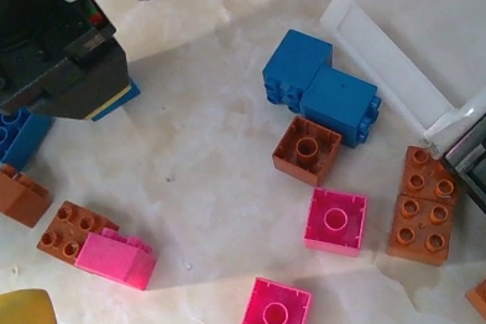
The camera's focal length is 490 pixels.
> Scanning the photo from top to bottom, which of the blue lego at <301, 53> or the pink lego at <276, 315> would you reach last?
the pink lego
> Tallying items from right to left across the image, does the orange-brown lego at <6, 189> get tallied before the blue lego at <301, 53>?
no
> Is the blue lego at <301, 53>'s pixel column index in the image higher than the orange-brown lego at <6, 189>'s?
yes
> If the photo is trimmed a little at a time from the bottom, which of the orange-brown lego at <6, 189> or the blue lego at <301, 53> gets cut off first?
the orange-brown lego
